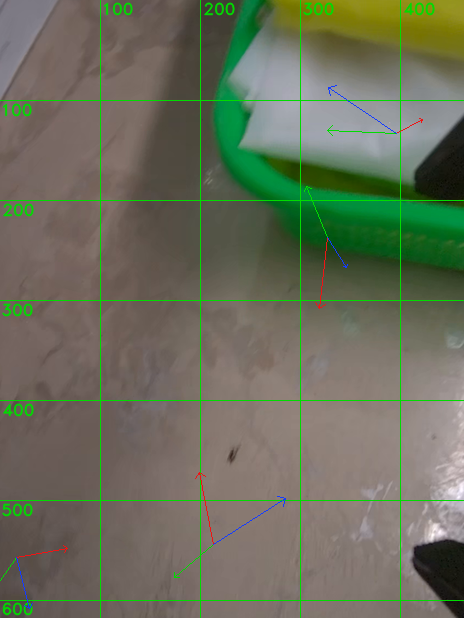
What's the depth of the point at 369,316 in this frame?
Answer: About 10.5 in
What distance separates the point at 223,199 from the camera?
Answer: About 12.0 in
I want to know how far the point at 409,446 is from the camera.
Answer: About 9.4 in
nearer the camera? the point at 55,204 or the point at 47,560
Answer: The point at 47,560
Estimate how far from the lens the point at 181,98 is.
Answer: About 13.3 in
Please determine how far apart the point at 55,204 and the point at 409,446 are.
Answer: About 12.4 in
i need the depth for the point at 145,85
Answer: About 13.5 in
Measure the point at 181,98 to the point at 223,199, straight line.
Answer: About 4.0 in
